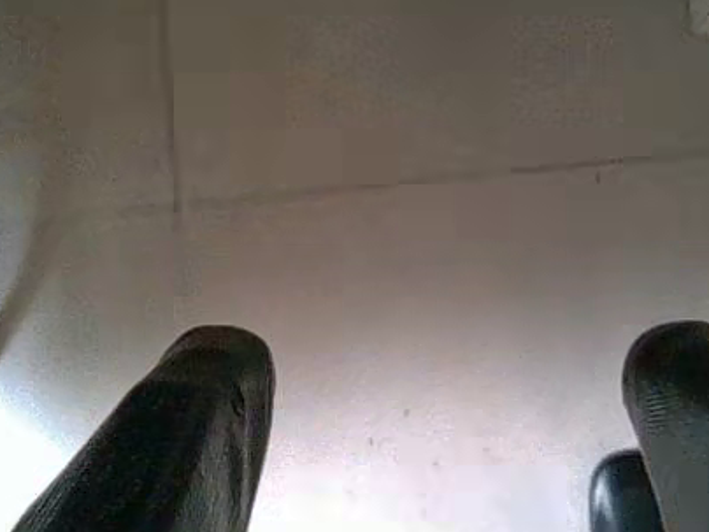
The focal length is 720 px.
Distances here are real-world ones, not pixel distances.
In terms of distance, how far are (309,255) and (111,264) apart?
186 mm

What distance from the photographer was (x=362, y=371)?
641 millimetres

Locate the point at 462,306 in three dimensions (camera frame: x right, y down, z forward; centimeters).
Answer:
(9.6, 3.7, 63.5)

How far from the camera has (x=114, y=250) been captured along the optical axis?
682mm

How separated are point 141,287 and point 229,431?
2.045 feet

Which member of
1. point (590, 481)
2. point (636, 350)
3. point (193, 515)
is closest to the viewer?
point (193, 515)

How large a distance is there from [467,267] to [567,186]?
115 millimetres

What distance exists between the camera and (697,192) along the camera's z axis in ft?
2.061

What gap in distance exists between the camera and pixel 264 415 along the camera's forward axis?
96 mm

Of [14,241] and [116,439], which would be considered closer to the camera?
[116,439]

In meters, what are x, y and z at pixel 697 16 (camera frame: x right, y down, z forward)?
(0.306, -0.222, 0.636)

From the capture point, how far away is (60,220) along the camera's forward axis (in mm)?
692

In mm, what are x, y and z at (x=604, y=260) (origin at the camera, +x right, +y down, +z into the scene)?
(222, -4, 627)

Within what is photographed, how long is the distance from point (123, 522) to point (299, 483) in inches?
23.82

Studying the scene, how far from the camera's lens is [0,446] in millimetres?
678

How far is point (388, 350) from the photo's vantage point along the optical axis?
0.639 metres

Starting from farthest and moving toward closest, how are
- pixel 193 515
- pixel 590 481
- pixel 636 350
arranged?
1. pixel 590 481
2. pixel 636 350
3. pixel 193 515

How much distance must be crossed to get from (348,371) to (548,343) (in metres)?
0.180

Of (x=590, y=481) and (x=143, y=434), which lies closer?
(x=143, y=434)

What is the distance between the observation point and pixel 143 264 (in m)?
0.677

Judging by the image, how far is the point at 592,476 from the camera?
59.1 cm

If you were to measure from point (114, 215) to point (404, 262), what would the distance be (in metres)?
0.273

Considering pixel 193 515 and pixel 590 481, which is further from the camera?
pixel 590 481
